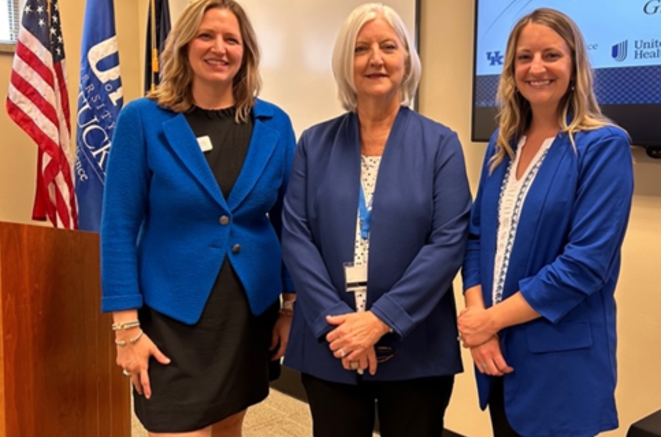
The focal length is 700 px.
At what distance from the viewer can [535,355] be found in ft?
5.08

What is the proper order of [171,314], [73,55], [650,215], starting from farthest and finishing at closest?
[73,55] → [650,215] → [171,314]

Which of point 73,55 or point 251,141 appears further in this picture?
point 73,55

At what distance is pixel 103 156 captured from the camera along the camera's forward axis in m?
3.85

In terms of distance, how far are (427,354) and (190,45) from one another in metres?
0.96

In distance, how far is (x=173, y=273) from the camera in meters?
1.75

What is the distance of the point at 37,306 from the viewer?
1.81 m

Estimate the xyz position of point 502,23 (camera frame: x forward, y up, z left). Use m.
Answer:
(2.54, 0.72, -0.64)

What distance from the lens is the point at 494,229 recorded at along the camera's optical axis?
165 centimetres

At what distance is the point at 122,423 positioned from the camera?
2.12m

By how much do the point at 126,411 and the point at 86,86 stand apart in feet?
7.51

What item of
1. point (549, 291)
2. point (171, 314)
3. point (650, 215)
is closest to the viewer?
point (549, 291)

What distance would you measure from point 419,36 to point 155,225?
1636 mm

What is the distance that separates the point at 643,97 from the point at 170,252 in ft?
4.93

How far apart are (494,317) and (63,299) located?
1.11 metres

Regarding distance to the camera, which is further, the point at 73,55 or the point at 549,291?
the point at 73,55

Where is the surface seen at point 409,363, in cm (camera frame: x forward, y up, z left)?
(167, -35, -19)

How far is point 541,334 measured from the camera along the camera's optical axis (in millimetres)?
1537

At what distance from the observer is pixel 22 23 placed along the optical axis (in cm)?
380

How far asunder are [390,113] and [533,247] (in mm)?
500

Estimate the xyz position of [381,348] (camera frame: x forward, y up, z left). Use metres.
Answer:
(1.68, -0.31, -0.12)

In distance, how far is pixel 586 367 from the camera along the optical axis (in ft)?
4.95
